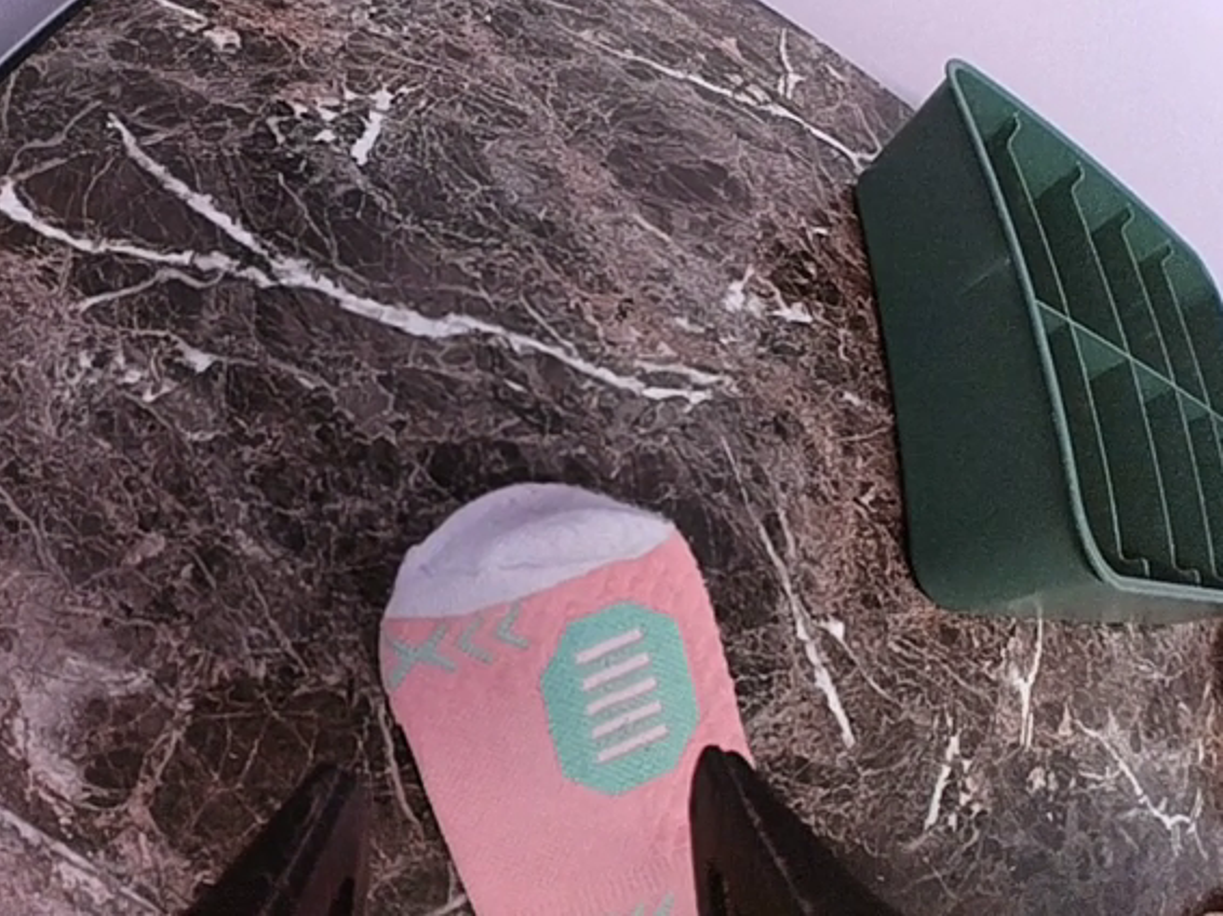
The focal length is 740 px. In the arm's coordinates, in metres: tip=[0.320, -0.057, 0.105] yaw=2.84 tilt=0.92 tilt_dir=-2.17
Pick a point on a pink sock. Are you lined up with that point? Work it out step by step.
Pink sock: pixel (558, 679)
Spot straight below the gripper: (389, 759)
Error right in the image ≈ 0.038 m
Error up in the image ≈ 0.020 m
Image right, in the arm's axes = (cos(yaw), sin(yaw)) = (cos(2.84), sin(2.84)) = (-0.955, 0.297)
Image up, in the arm's axes = (-sin(yaw), cos(yaw)) = (-0.297, -0.955)
Move = error right · image right + error up · image up = 0.038 · (-0.955, 0.297) + 0.020 · (-0.297, -0.955) = (-0.042, -0.008) m
Goal = tip + move = (0.320, -0.057) + (-0.042, -0.008) = (0.278, -0.065) m
Distance to move = √((-0.042)² + (-0.008)²) = 0.043 m
Lined up (within 0.02 m)? 0.043 ≥ 0.02, so no
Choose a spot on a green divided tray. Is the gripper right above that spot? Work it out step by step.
Green divided tray: pixel (1038, 359)
Spot straight below the gripper: (389, 759)
Error right in the image ≈ 0.186 m
Error up in the image ≈ 0.104 m
Image right, in the arm's axes = (cos(yaw), sin(yaw)) = (cos(2.84), sin(2.84)) = (-0.955, 0.297)
Image up, in the arm's axes = (-sin(yaw), cos(yaw)) = (-0.297, -0.955)
Move = error right · image right + error up · image up = 0.186 · (-0.955, 0.297) + 0.104 · (-0.297, -0.955) = (-0.209, -0.044) m
Goal = tip + move = (0.320, -0.057) + (-0.209, -0.044) = (0.111, -0.101) m
Distance to move = √((-0.209)² + (-0.044)²) = 0.214 m
Lined up (within 0.02 m)? 0.214 ≥ 0.02, so no
